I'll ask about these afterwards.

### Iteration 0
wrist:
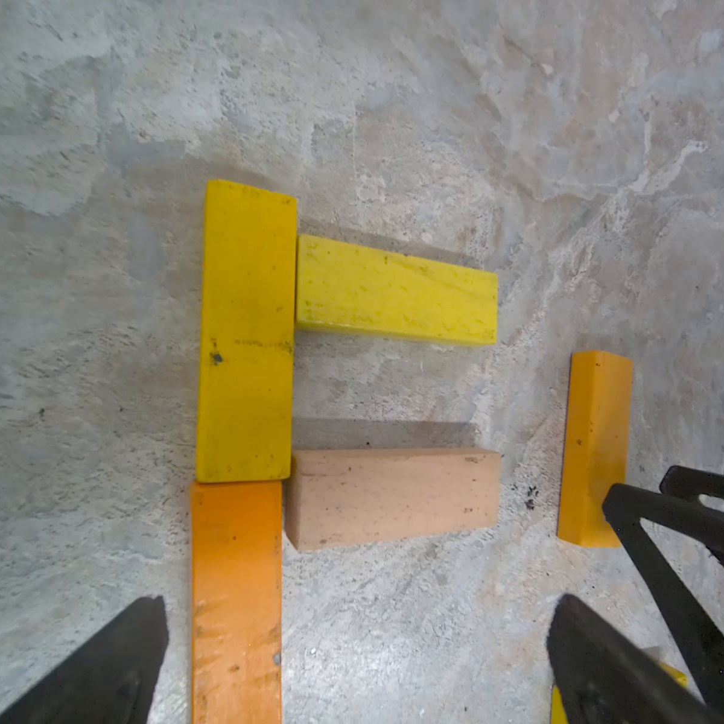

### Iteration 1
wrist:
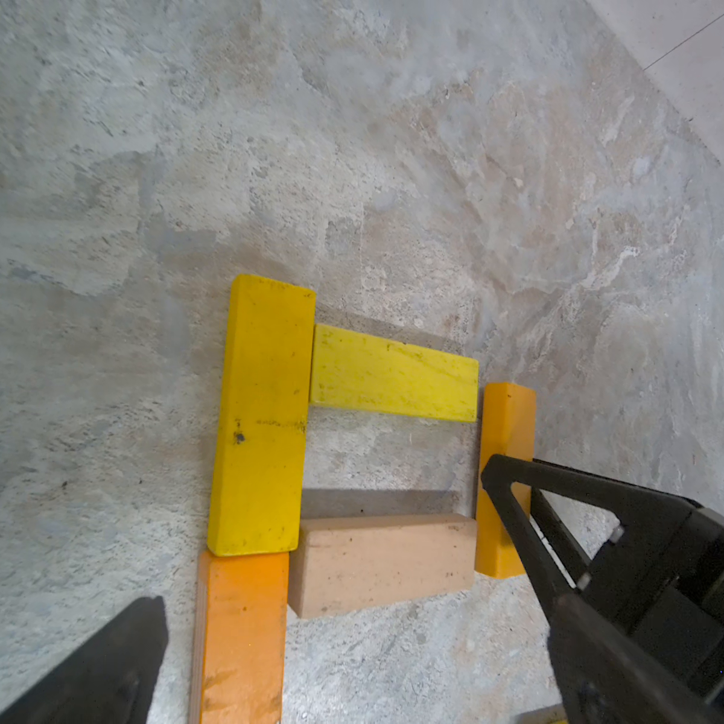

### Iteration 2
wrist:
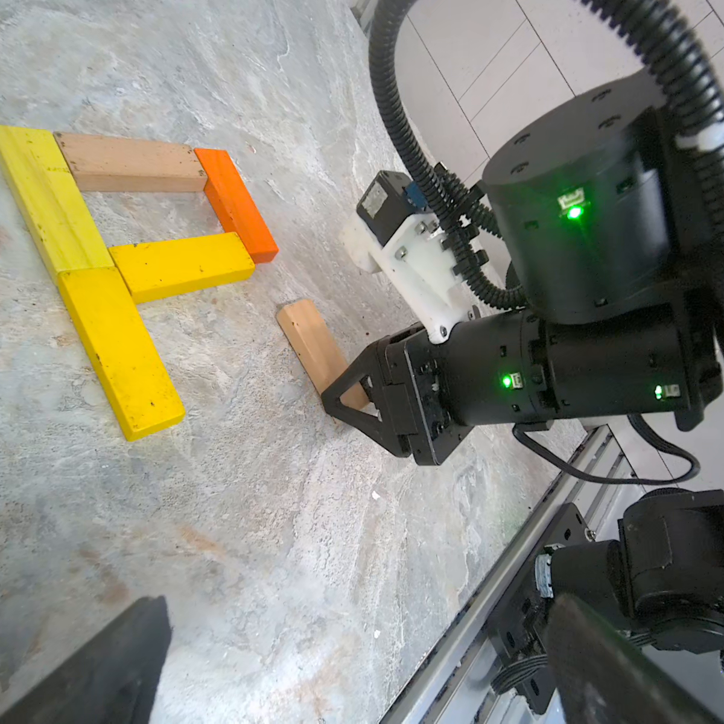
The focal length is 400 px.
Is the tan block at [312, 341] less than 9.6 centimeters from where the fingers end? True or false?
false
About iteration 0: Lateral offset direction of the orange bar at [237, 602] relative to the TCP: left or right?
left
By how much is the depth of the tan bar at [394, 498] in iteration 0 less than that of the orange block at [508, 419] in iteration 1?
5.6 centimeters
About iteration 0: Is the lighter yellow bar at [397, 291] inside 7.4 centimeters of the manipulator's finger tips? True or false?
false
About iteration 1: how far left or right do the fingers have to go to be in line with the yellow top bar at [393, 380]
1.5 centimeters to the right
